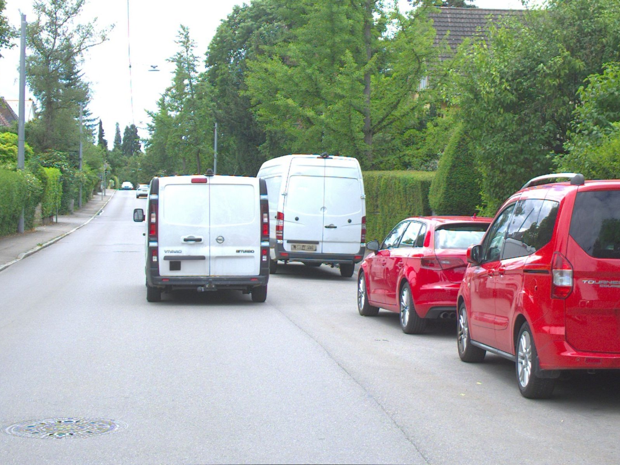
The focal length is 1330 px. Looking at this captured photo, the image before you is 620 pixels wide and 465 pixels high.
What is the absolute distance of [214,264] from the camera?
62.3 ft

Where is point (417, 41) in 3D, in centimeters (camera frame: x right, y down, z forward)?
(363, -638, 4468)

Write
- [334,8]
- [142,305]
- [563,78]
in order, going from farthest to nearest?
[334,8], [563,78], [142,305]

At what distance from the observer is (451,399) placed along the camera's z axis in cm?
1044

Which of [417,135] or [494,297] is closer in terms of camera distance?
[494,297]

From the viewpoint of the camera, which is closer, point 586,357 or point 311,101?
point 586,357

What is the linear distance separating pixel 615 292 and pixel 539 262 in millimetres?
810

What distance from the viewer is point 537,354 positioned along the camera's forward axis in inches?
406

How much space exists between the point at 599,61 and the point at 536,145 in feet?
6.27

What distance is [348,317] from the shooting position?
17871 millimetres

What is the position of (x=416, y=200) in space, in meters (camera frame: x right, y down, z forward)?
(2.76, -0.81, 34.57)

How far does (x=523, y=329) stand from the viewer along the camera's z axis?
10.7 metres

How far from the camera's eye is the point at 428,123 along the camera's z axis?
48328 mm

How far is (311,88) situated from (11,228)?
1213 centimetres

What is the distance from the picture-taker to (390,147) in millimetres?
48643

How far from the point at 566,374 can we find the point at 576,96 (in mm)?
15310

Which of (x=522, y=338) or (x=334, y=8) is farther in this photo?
(x=334, y=8)

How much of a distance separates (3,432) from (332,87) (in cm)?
3785

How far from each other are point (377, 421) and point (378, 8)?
40.3 meters

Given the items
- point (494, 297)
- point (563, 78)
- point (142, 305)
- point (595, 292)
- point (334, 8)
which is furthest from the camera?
point (334, 8)

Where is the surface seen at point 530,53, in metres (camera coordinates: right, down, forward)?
(4.25, -3.43, 25.61)

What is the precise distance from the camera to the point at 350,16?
47.0m

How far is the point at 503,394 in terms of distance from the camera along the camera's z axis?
10.6 m
